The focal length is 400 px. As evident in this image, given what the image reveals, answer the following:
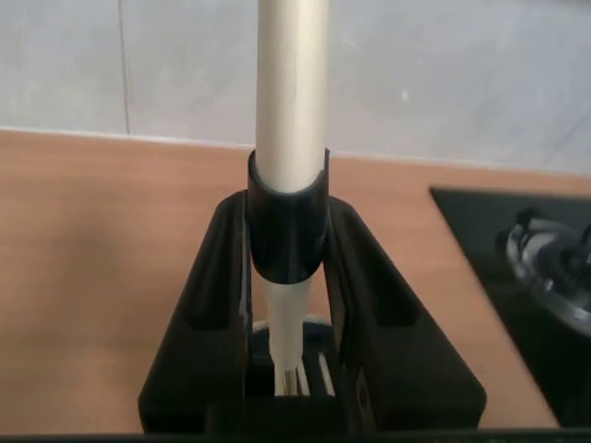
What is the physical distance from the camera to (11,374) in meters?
0.347

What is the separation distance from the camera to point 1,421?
1.057 feet

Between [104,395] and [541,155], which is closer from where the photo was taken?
[104,395]

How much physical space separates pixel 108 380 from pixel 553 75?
27.43 inches

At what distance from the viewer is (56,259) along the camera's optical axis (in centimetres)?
43.9

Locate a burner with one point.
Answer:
(571, 271)

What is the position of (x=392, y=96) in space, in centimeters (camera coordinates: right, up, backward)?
(14.1, 18.4, -60.9)

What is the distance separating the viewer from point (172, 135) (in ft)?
2.090

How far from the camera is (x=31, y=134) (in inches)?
21.98

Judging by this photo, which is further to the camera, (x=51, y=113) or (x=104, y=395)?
(x=51, y=113)

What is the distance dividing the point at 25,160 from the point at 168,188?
0.198 meters

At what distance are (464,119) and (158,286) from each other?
516 mm

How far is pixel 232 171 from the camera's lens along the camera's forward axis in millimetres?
633

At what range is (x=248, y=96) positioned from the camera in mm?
602

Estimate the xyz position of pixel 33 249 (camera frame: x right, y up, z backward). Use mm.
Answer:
(-303, -32, -438)

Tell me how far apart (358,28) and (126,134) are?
0.376 m

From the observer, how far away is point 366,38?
551 millimetres

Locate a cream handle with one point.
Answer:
(292, 85)

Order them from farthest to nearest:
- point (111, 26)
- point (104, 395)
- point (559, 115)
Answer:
point (559, 115) → point (111, 26) → point (104, 395)
